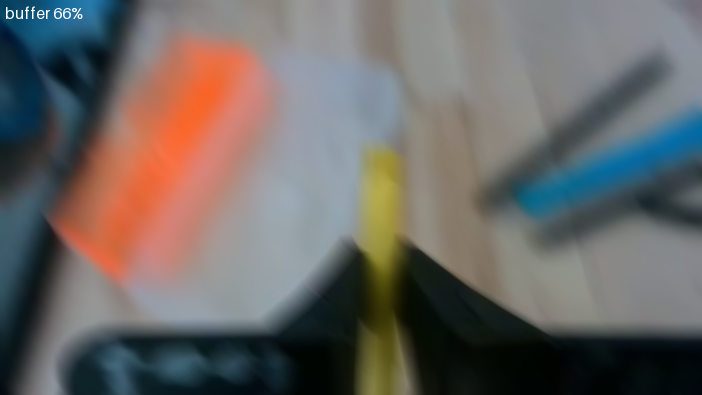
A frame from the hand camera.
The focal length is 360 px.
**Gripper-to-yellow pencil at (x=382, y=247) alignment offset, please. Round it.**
Adjust 0 centimeters to the left and 1 centimeter up.

